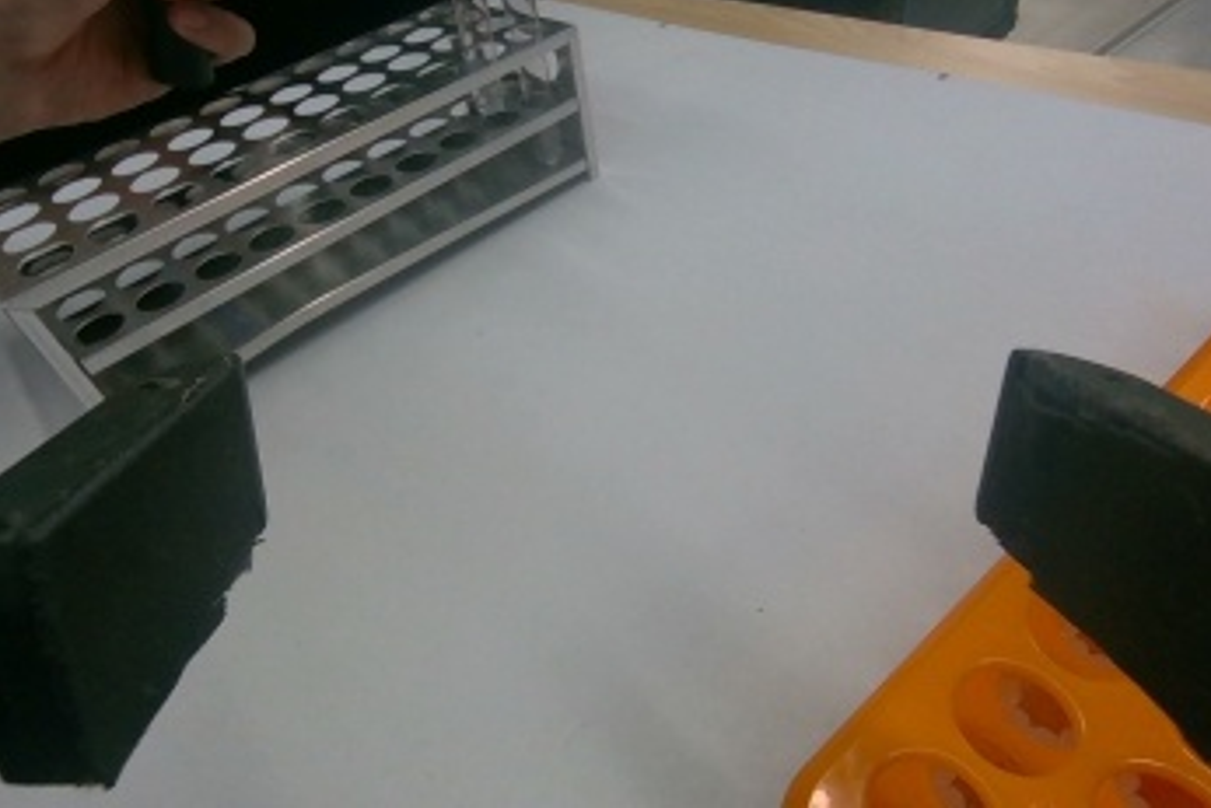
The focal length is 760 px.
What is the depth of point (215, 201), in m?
0.26
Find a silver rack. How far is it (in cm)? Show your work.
Pixel: (372, 183)
Edge pixels: (15, 321), (581, 79)
Apparent size = √((581 - 15)² + (321 - 79)²) = 616 px
Physical size ≈ 24.1 cm
Depth = focal length × physical size / apparent size = 760 × 24.1 / 616 = 29.7 cm
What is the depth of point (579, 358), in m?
0.28
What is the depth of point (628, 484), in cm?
23.3
